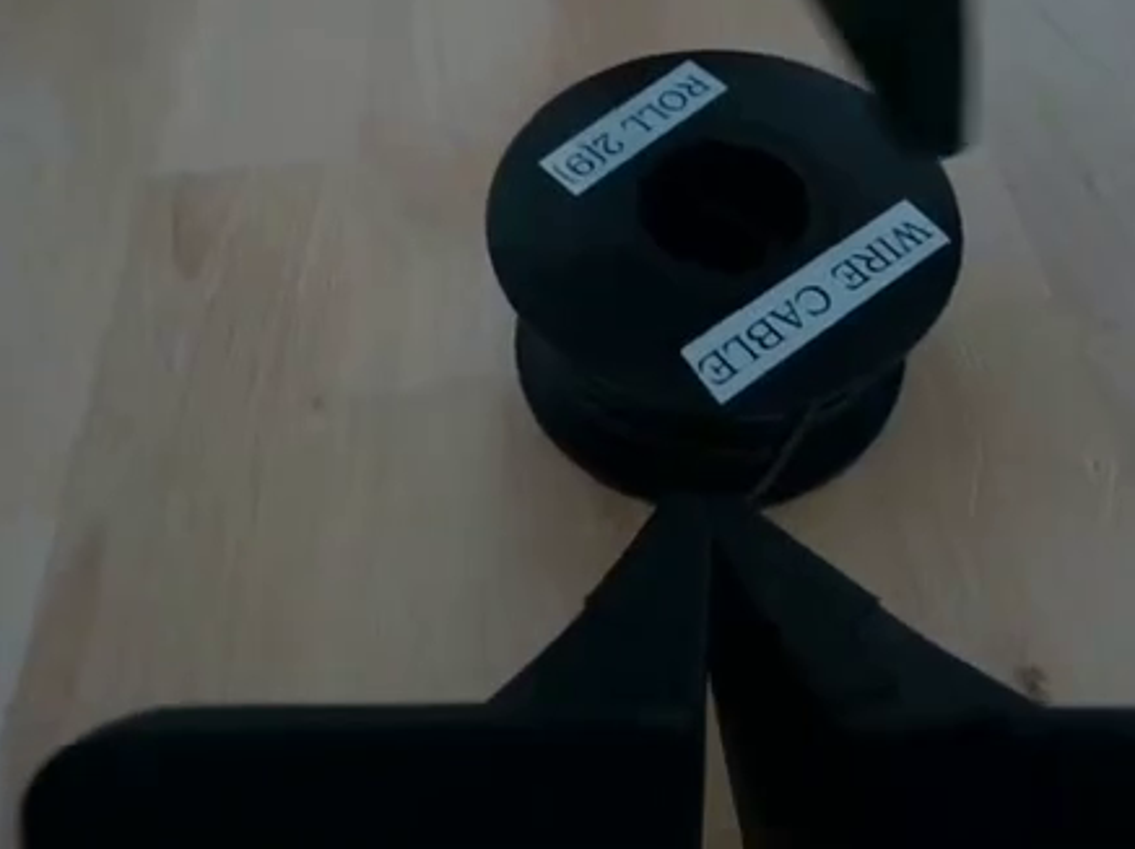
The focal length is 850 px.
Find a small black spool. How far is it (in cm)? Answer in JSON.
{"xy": [712, 279], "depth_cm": 11.3}
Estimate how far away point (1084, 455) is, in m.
0.135
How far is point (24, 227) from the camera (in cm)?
16.6
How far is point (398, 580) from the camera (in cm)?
12.7
